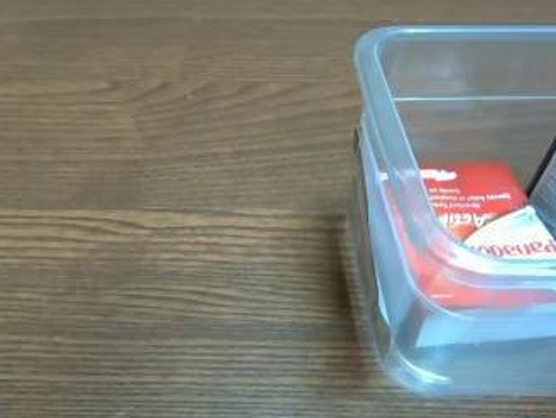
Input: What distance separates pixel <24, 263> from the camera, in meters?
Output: 0.262 meters
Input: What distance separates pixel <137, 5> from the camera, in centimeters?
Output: 44.8 centimeters
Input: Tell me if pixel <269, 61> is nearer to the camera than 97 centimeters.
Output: Yes
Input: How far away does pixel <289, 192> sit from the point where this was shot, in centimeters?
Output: 31.1 centimeters
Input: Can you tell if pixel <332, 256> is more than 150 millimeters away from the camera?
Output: Yes
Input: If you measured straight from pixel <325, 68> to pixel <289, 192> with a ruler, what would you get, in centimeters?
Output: 13.1 centimeters
